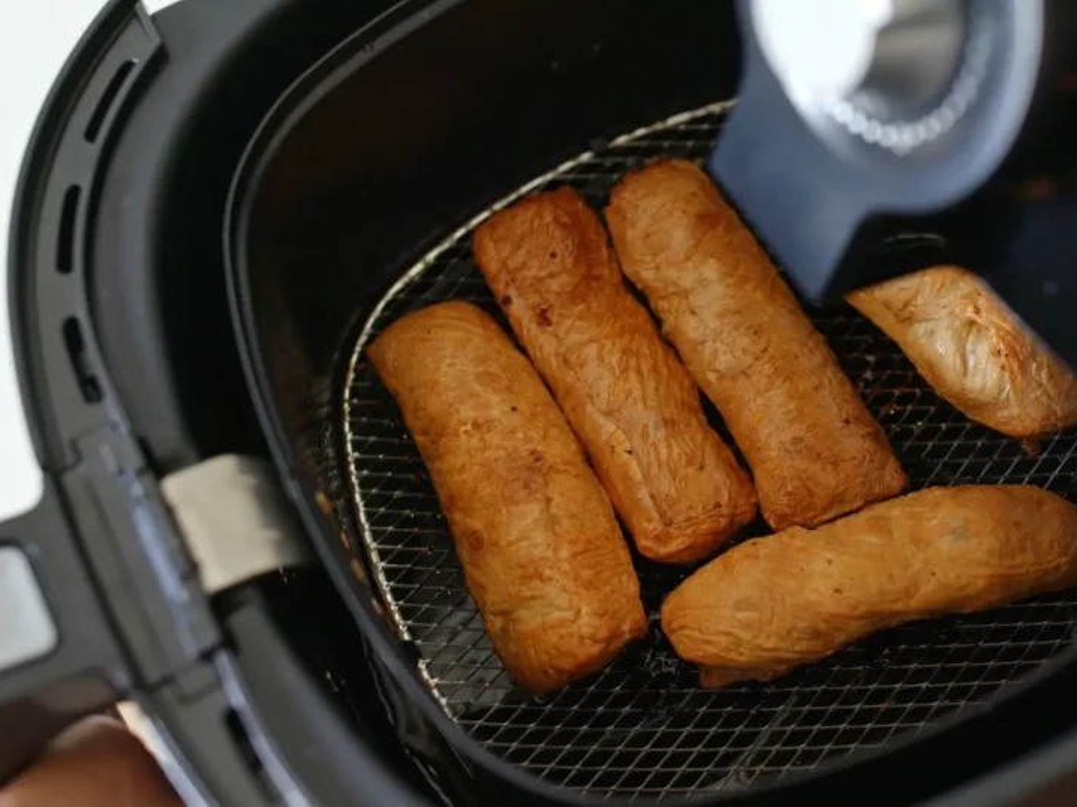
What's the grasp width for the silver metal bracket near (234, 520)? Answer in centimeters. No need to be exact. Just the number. 2
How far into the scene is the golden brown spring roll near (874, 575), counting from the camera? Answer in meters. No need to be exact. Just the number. 0.41
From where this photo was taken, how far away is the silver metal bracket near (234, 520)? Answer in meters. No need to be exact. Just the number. 0.35
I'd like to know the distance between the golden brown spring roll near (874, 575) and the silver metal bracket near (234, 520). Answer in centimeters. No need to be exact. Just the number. 15
